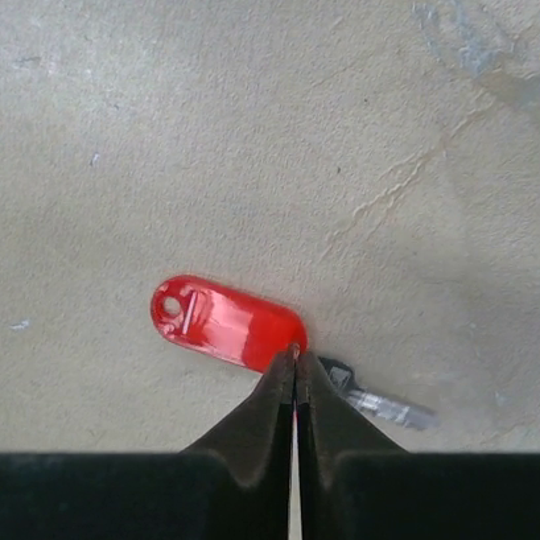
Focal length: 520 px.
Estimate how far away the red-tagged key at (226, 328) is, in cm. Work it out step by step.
Physical size: about 2.1 cm
Edges: (217, 356), (239, 291)
Apparent size = sqrt((239 - 217)^2 + (356 - 291)^2) = 69 px
Depth = focal length * physical size / apparent size = 520 * 2.1 / 69 = 15.8 cm
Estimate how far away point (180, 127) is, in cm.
14.1
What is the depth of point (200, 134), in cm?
14.2
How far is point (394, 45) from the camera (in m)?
0.133
